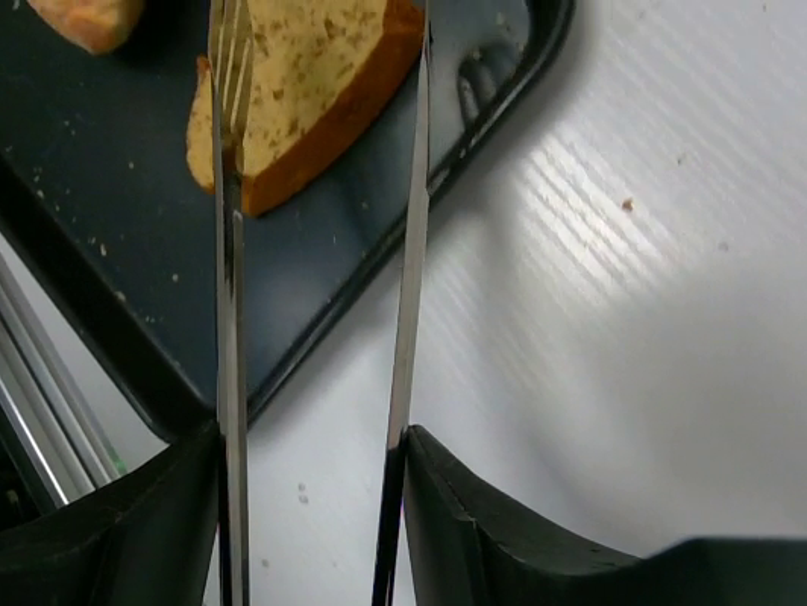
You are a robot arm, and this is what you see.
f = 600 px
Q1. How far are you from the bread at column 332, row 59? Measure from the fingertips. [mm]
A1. Distance is 139 mm.

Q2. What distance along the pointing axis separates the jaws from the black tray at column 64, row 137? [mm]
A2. About 204 mm along the axis.

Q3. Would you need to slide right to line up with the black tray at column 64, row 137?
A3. no

